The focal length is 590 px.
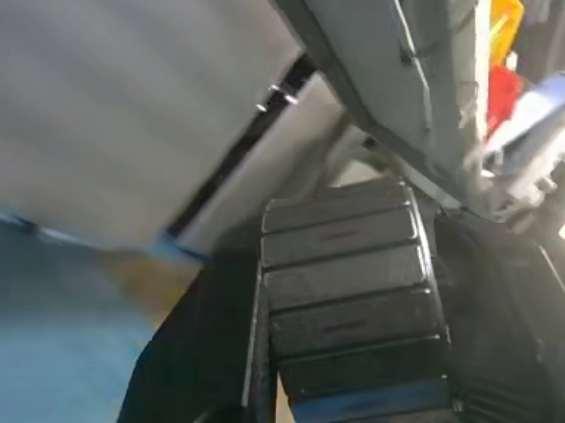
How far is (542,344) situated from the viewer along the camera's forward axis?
0.207 ft

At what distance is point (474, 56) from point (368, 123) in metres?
0.621

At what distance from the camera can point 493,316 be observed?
7.2cm

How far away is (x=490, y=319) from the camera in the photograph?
0.072m

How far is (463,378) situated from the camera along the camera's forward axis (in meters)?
0.078

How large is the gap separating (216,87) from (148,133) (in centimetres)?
11.4

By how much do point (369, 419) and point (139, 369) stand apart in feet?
0.109

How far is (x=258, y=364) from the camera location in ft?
0.235

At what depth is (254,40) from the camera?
79.5 centimetres

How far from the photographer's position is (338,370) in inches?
3.09

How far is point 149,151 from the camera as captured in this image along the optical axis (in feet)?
2.639

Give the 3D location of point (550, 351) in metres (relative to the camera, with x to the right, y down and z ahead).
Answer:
(0.029, 0.015, 0.062)

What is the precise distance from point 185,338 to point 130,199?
79.7cm

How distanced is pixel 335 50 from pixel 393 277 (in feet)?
2.556

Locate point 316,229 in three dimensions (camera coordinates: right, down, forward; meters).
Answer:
(0.005, 0.002, 0.085)

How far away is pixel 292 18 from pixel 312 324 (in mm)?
692

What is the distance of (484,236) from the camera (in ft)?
0.267

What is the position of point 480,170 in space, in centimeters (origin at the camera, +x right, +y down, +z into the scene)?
(29.3, -6.2, 85.4)
